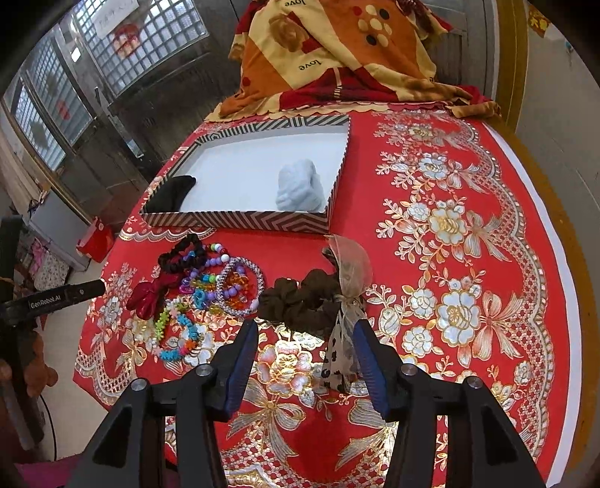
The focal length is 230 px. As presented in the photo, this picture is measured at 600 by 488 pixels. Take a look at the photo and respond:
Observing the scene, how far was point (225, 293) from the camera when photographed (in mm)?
234

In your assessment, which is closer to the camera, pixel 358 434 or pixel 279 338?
pixel 358 434

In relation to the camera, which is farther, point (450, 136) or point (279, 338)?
point (450, 136)

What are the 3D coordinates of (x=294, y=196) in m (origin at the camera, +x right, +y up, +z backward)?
(-0.009, 0.075, -0.241)

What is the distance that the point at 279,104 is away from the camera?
44.9cm

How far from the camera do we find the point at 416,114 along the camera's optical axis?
1.174 ft

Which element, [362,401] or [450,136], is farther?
[450,136]

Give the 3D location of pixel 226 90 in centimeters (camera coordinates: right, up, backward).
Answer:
(-29.0, 67.4, -66.2)

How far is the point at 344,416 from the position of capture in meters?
0.160

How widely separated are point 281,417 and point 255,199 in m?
0.266

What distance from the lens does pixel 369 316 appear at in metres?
0.199

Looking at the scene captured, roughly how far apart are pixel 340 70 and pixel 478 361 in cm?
62.9

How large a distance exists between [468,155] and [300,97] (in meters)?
0.382

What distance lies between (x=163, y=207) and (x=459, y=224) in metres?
0.426

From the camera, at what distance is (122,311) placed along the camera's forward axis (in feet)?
0.894

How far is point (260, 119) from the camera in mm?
458

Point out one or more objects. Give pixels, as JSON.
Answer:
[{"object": "bead bracelets", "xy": [209, 285]}, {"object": "orange blanket", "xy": [338, 56]}]

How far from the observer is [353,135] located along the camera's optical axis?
1.135 ft
